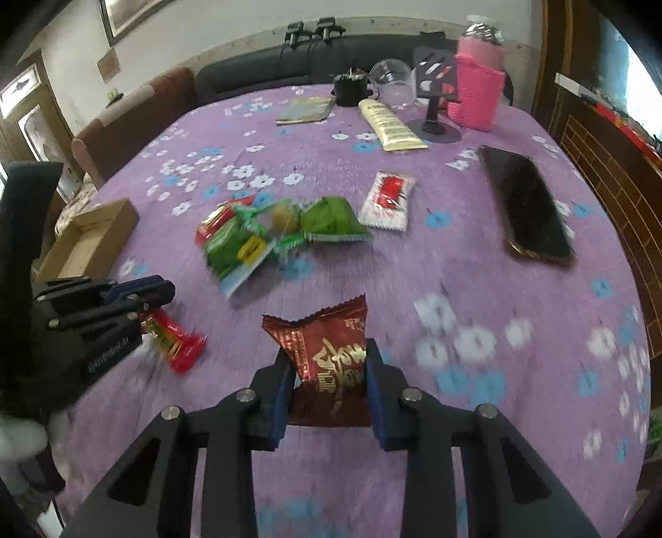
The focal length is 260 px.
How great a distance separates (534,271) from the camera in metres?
0.151

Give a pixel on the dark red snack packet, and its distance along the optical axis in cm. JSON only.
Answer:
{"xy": [331, 360], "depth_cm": 9.8}

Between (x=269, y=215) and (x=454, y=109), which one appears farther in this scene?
(x=454, y=109)

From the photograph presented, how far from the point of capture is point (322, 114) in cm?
33.2

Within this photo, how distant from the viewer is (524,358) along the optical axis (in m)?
0.120

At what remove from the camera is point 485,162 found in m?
0.211

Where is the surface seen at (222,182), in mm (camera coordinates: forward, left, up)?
(261, 124, 113)

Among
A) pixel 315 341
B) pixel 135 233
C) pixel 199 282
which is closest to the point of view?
pixel 315 341

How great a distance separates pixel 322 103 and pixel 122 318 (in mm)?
425

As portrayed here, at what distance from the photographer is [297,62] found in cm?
94.5

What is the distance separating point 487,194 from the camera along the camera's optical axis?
199 millimetres

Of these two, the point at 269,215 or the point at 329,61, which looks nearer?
the point at 269,215

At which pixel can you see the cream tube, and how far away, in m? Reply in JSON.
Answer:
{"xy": [391, 124], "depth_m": 0.263}

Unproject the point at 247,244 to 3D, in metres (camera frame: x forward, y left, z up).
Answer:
(0.167, 0.056, 0.024)

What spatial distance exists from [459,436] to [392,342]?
0.086 metres

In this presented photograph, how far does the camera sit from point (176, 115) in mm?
1151

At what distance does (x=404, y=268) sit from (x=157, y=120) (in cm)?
167.8

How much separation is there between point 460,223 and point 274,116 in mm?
360

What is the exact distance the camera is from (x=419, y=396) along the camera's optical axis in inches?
2.92
